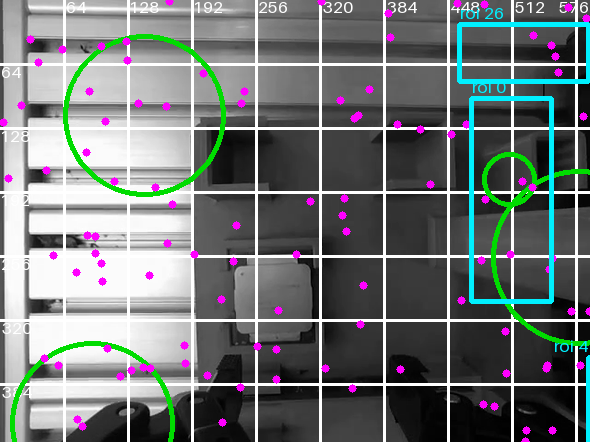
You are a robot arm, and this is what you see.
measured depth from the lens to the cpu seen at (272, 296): 203 mm
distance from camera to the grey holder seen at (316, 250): 206 mm
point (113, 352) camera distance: 222 mm
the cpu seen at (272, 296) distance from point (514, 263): 119 mm
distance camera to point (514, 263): 138 mm
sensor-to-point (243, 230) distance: 216 mm
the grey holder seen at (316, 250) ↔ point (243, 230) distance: 45 mm
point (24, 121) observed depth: 220 mm
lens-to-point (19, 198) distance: 220 mm
